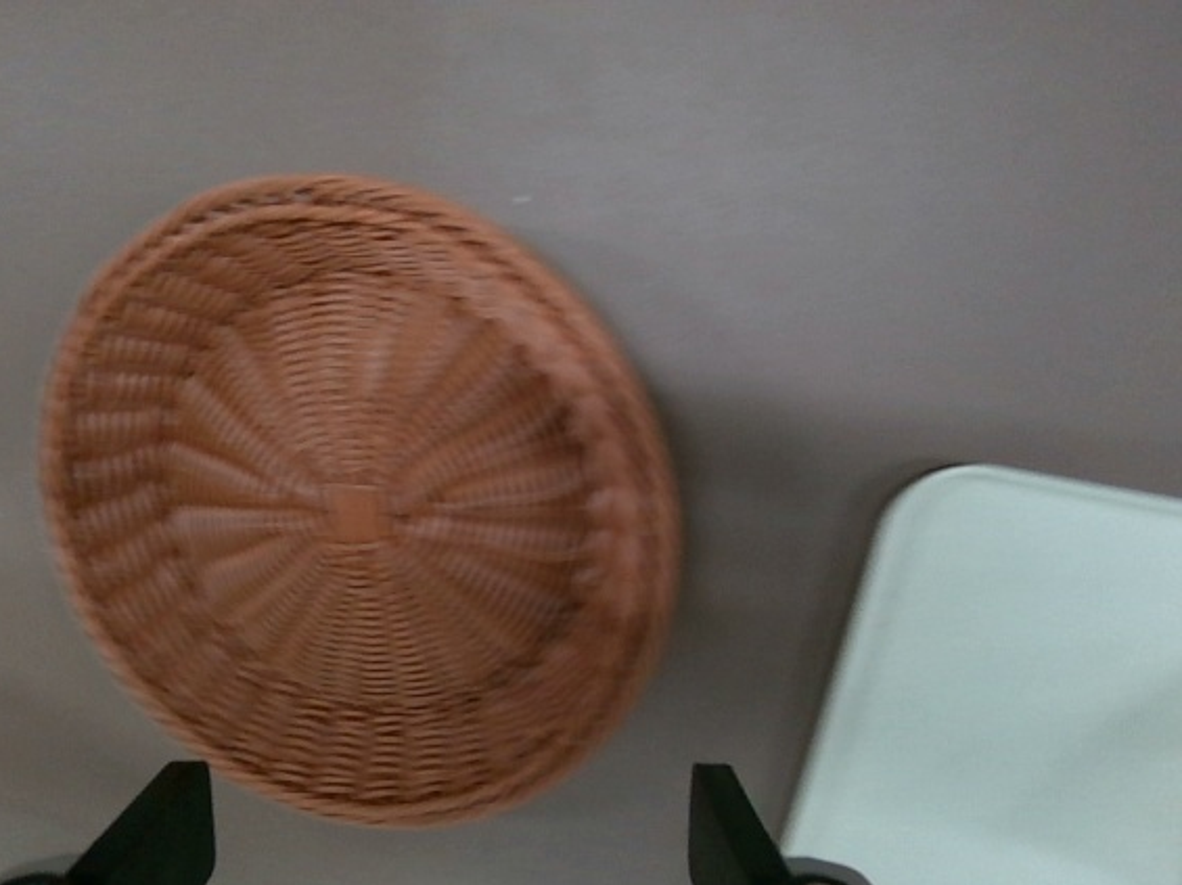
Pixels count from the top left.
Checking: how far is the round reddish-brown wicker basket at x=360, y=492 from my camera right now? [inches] The round reddish-brown wicker basket at x=360, y=492 sits about 15.3 inches away.
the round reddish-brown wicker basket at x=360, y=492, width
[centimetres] My estimate is 28.5 centimetres.
